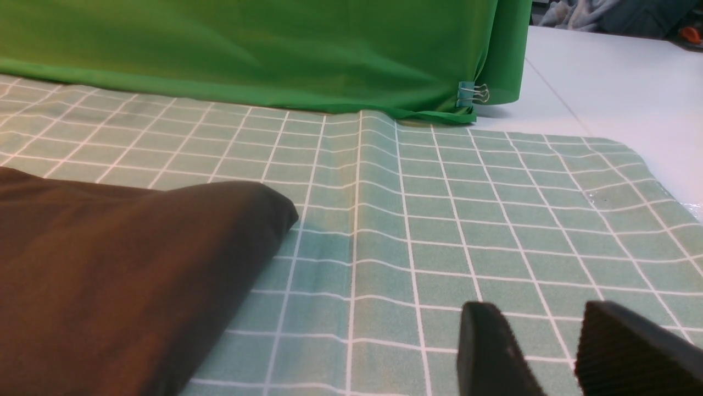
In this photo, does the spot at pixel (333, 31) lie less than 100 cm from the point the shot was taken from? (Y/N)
Y
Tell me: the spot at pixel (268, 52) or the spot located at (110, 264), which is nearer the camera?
the spot located at (110, 264)
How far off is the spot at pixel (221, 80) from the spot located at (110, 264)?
approximately 37.4 cm
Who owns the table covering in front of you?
I can't tell who owns it from a photo.
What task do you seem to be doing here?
Unclear, perhaps handling dark brown cloth
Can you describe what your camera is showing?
A dark brown, cloth-like item lies at the left of a pale green tablecloth with a white grid pattern, with a bright green drape behind it and dark gripper fingertips at the bottom right.
